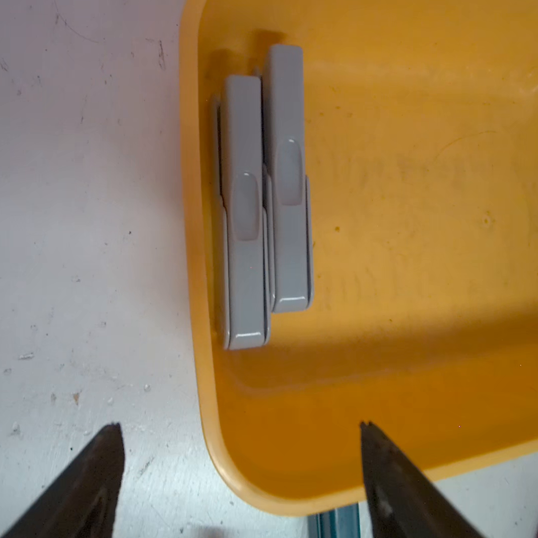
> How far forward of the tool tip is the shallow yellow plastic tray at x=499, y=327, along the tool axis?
15.6 centimetres
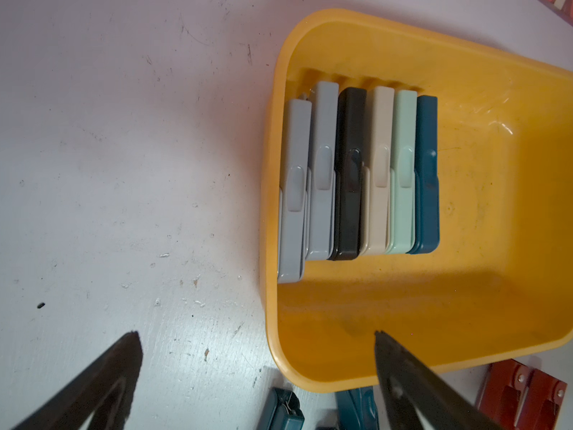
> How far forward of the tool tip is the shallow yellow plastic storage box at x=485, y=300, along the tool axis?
14.8 centimetres
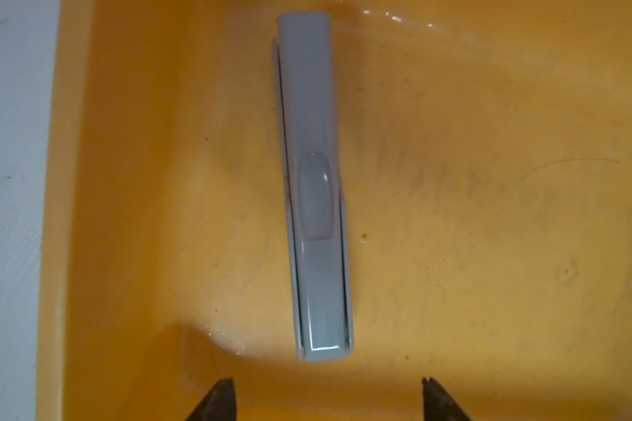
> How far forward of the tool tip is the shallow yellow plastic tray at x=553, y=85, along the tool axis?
12.6 centimetres
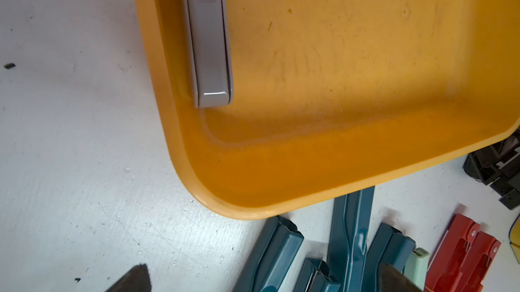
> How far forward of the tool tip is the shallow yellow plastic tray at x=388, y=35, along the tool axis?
19.8 centimetres
